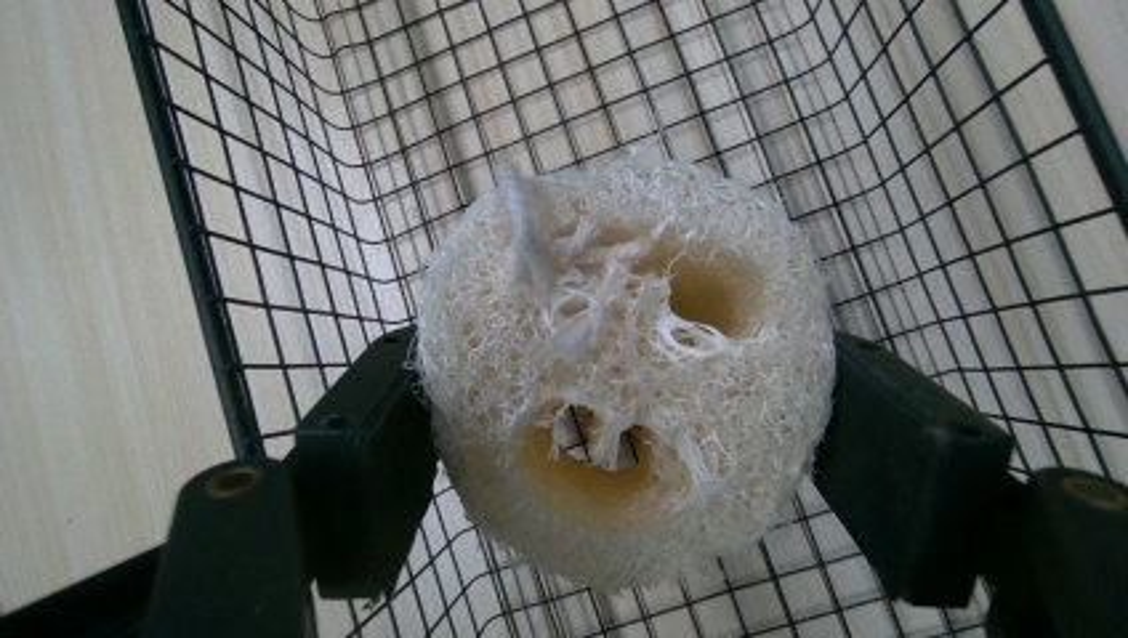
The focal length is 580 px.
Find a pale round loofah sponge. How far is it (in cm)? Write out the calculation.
Pixel: (629, 333)
Endpoints: (606, 165), (650, 583)
Size in the image = √((650 − 606)² + (583 − 165)²) = 420 px
Physical size ≈ 5.7 cm
Depth = focal length × physical size ÷ size in the image = 580 × 5.7 ÷ 420 = 7.9 cm
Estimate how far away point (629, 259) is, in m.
0.08
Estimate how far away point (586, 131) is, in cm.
17.7
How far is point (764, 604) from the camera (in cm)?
16.0
